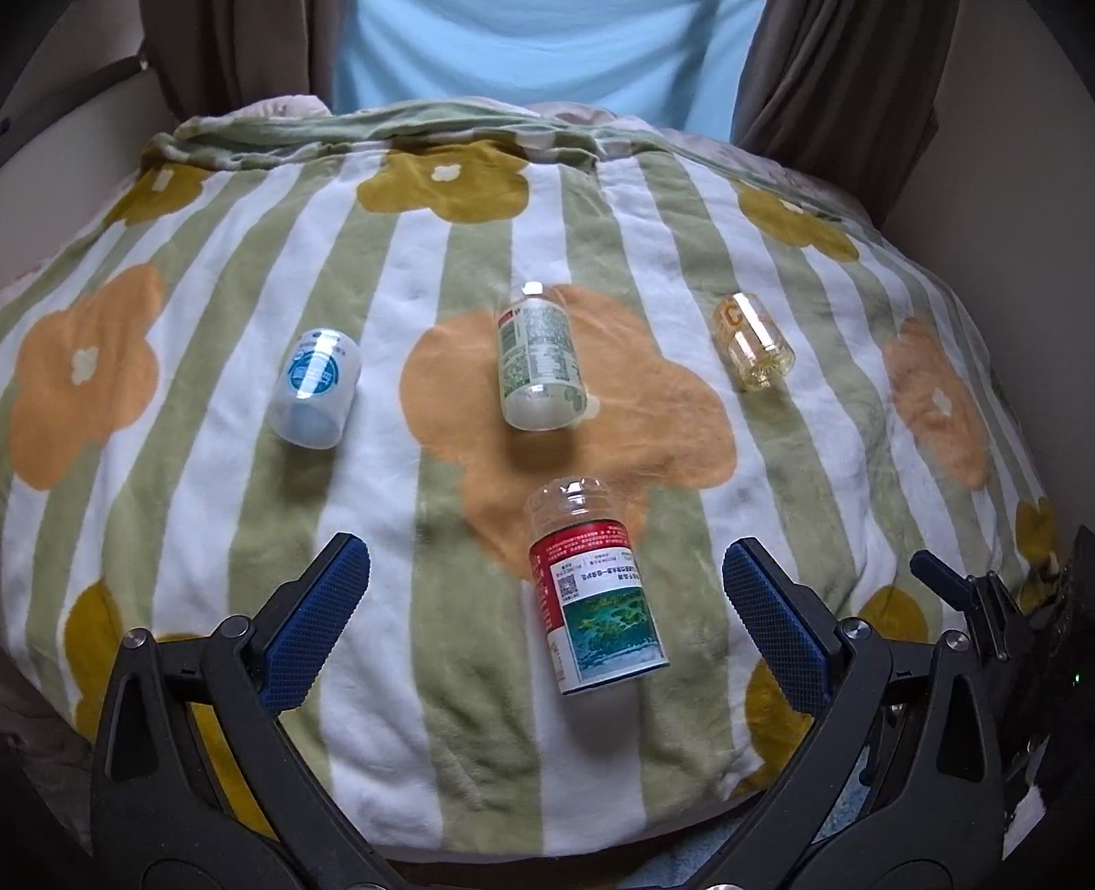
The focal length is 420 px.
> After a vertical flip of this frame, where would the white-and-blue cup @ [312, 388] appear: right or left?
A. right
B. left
B. left
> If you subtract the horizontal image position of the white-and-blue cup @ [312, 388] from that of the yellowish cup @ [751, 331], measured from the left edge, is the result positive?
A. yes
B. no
A. yes
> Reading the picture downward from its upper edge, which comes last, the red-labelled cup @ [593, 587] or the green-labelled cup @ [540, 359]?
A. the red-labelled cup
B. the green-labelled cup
A. the red-labelled cup
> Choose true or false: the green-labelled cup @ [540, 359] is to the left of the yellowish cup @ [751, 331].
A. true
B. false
A. true
